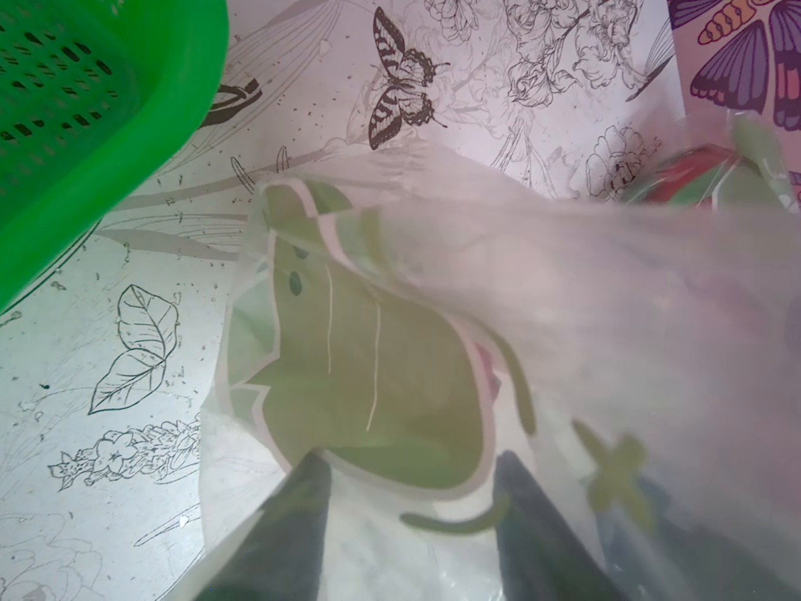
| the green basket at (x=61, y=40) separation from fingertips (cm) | 24.8 |
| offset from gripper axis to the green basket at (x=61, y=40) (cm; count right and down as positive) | (-17.4, -9.4) |
